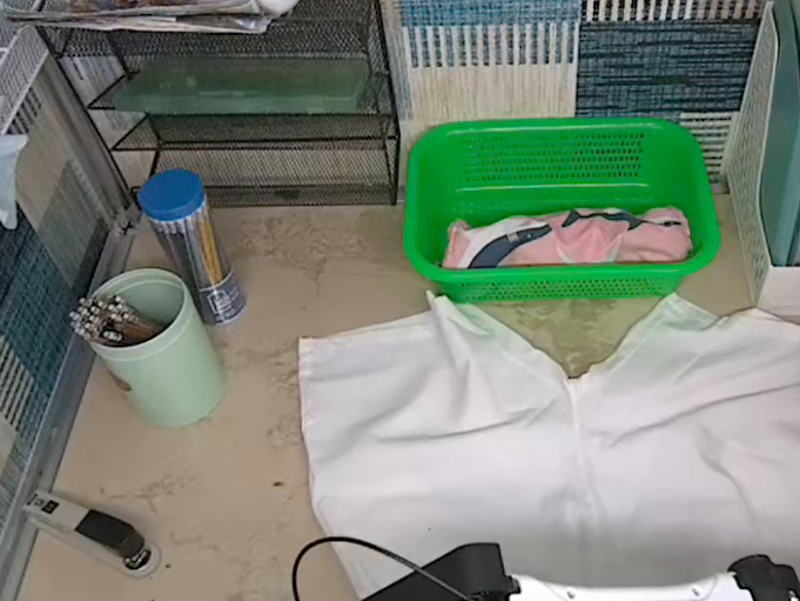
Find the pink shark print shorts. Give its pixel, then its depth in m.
(587, 234), 1.068 m
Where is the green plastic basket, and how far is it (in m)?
(580, 207), 1.102 m
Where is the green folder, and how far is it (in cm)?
(798, 132), 88.4 cm
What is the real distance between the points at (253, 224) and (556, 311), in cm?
43.3
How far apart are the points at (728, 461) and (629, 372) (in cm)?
14.9
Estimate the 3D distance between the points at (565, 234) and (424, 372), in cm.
23.4
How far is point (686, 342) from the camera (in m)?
1.059
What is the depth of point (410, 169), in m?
1.129
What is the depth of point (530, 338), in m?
1.071
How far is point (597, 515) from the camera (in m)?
0.908
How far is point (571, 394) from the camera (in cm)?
99.5
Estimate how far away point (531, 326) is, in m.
1.087
